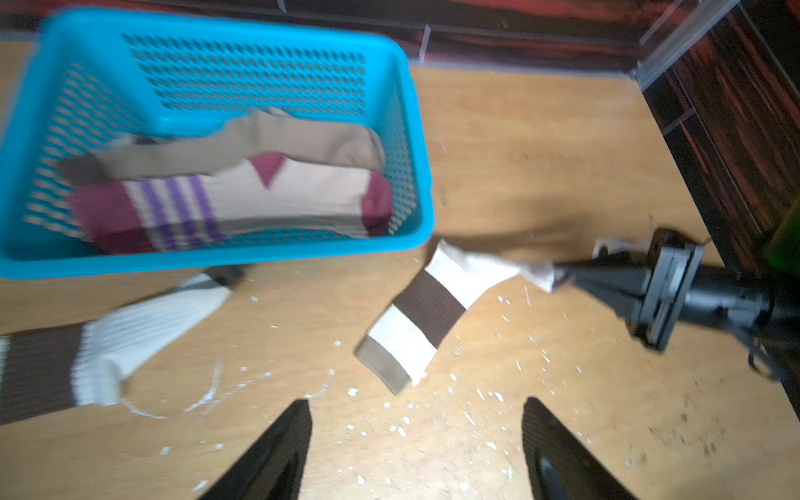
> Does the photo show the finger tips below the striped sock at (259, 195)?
yes
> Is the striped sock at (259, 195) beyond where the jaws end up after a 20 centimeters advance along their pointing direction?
yes
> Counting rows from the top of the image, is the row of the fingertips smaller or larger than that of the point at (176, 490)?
smaller
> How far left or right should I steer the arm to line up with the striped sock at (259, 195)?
left: 17.0 centimeters
